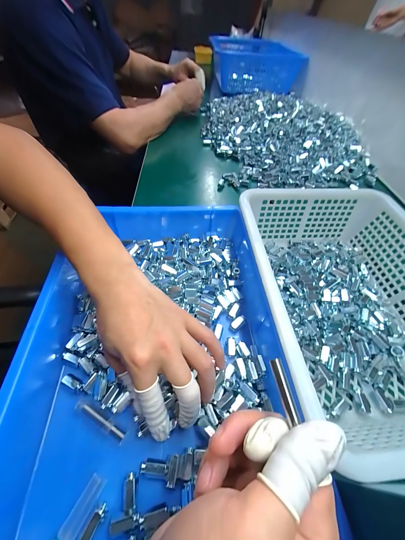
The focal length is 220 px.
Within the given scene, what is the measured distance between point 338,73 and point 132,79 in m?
0.814

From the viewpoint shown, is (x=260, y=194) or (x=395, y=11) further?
(x=395, y=11)

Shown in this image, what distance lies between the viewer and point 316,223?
0.363 m

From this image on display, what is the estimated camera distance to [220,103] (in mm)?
753

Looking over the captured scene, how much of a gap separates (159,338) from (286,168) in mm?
502

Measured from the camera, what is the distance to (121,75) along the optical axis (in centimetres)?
93.8

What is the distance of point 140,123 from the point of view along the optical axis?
54.1 cm

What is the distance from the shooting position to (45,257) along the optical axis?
1.532m

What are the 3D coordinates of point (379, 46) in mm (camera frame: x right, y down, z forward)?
(610, -772, 753)

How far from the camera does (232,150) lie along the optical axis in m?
0.561

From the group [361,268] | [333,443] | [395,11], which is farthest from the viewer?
[395,11]

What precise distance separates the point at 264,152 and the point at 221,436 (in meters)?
0.630

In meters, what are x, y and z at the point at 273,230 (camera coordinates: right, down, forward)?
(0.119, -0.066, 0.365)

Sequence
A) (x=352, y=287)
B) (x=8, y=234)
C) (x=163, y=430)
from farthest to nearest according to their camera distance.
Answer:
(x=8, y=234) → (x=352, y=287) → (x=163, y=430)

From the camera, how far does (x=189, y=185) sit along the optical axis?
470 mm

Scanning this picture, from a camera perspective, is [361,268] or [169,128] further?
[169,128]

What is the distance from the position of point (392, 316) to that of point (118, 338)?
0.351 m

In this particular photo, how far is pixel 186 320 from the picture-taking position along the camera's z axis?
207mm

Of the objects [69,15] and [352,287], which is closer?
[352,287]

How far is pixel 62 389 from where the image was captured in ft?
0.730

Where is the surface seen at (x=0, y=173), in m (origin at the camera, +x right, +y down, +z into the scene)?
(-0.196, -0.094, 0.211)

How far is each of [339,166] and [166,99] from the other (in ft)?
1.616

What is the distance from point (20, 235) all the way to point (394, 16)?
8.010 feet
